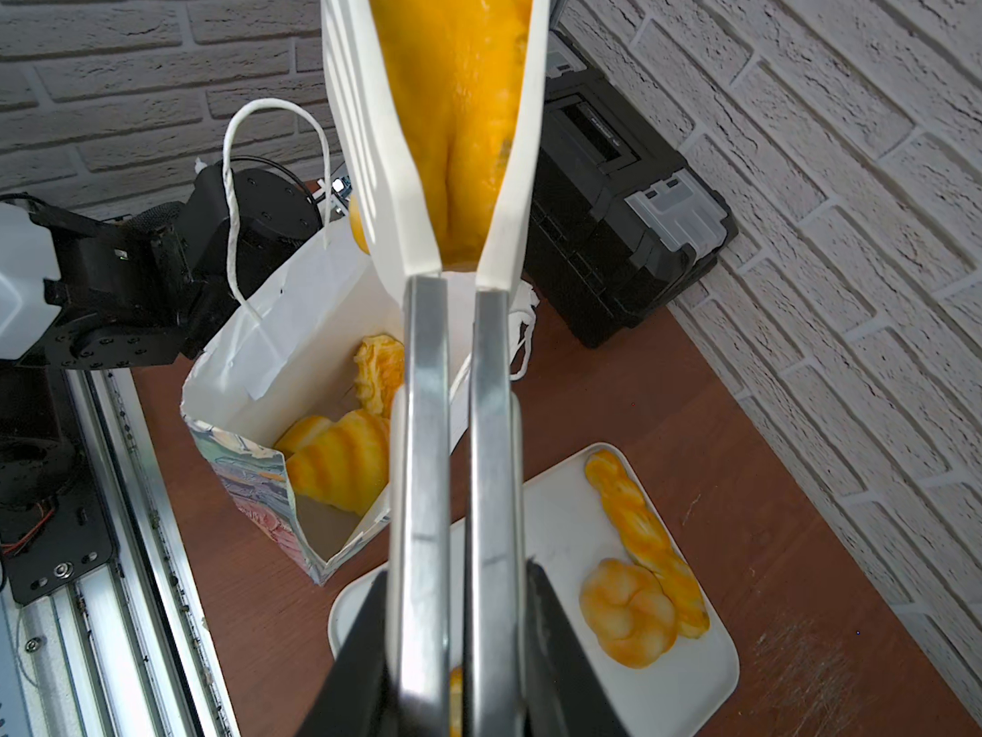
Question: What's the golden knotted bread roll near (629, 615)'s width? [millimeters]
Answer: 83 millimeters

